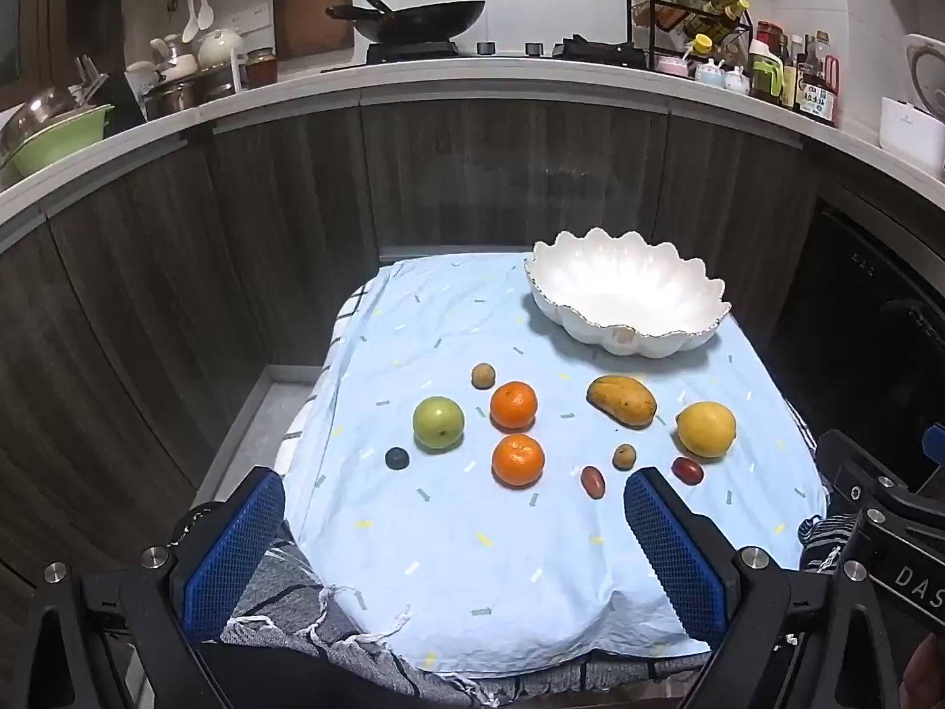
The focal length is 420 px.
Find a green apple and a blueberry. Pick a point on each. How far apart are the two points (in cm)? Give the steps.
Green apple: at (438, 418), depth ~ 36.6 cm
Blueberry: at (397, 458), depth ~ 36.6 cm
Offset across the image ~ 5.3 cm
Depth offset = 36.6 - 36.6 = 0.0 cm
Straight-line distance = sqrt(offset across the image**2 + depth offset**2) = sqrt(5.3**2 + 0.0**2) = 5.3 cm
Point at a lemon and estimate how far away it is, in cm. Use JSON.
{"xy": [704, 428], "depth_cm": 33.2}
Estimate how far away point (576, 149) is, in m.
0.693
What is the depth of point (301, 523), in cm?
31.6
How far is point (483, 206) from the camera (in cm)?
78.7
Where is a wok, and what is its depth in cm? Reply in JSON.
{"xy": [434, 22], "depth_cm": 72.2}
